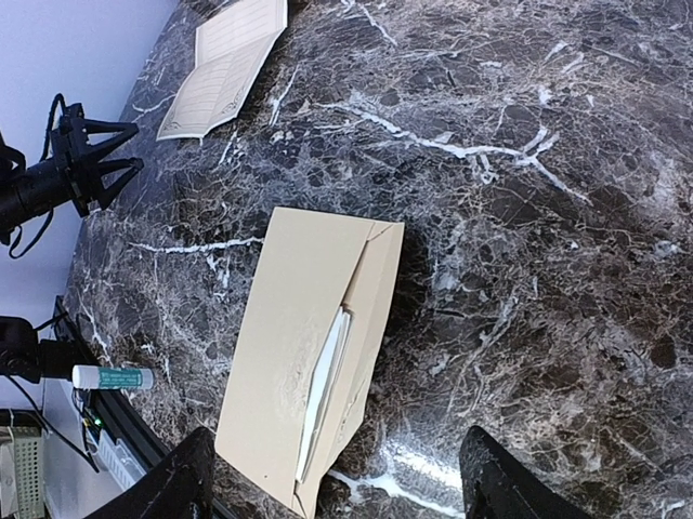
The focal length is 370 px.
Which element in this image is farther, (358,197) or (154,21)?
(154,21)

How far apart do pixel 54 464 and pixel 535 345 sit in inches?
34.01

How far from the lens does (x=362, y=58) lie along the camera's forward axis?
0.286 metres

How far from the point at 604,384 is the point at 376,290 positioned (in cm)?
14.8

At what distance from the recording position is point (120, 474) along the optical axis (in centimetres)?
36.8

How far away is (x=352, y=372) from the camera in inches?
9.06

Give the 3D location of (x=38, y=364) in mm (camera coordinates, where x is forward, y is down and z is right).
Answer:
(412, 155, -441)

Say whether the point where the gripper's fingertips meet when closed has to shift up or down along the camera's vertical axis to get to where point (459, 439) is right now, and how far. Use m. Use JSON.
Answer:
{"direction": "down", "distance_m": 0.050}

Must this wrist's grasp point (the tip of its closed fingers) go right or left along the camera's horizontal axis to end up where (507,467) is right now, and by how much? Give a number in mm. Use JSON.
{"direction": "right", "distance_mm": 38}

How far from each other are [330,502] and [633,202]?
26.8 cm

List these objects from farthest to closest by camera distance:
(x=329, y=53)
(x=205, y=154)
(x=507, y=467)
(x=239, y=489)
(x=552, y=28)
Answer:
(x=205, y=154)
(x=329, y=53)
(x=239, y=489)
(x=552, y=28)
(x=507, y=467)

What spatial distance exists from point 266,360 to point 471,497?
207 millimetres

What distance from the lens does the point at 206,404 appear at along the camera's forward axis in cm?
30.3

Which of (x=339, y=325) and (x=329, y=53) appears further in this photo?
(x=329, y=53)

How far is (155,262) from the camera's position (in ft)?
1.295

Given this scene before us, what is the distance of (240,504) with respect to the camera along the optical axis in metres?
0.260

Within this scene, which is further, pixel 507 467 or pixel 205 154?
pixel 205 154

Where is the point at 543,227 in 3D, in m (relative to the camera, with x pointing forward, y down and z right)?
(0.187, -0.018, 0.116)

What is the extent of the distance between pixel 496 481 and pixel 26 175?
1.513 feet

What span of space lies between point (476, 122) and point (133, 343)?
0.423m

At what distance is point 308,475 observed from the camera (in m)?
0.230

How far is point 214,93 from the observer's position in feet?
1.273

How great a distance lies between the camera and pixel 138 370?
1.139ft

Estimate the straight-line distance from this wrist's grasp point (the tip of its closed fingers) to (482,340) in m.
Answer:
0.130

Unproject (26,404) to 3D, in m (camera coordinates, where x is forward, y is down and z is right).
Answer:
(0.575, 0.319, -0.682)

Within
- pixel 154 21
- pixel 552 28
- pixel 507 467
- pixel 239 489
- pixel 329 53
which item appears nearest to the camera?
pixel 507 467

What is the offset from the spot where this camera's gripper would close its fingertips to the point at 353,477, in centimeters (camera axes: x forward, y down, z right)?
(12.2, 9.1, 1.1)
